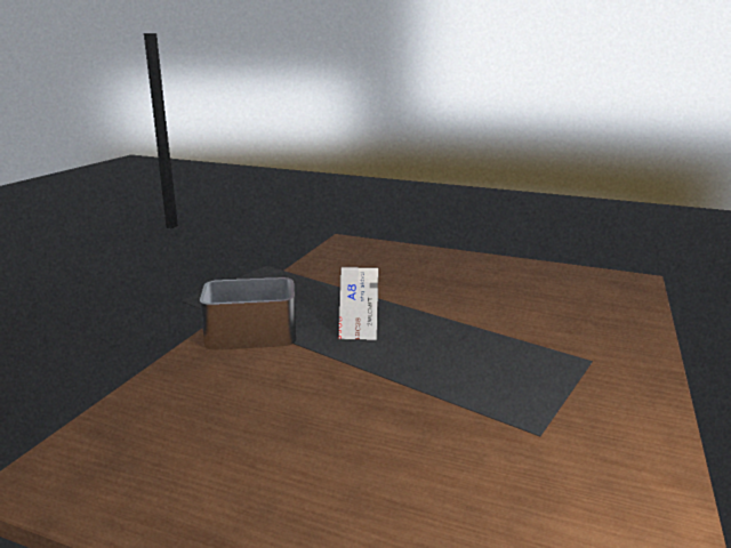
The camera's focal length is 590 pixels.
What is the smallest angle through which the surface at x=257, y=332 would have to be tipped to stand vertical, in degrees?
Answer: 0
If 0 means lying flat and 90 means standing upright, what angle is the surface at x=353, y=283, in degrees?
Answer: 56
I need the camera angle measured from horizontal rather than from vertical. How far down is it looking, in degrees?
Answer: 22
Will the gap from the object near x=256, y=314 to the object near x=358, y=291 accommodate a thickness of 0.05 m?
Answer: yes
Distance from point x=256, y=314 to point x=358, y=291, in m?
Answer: 0.17
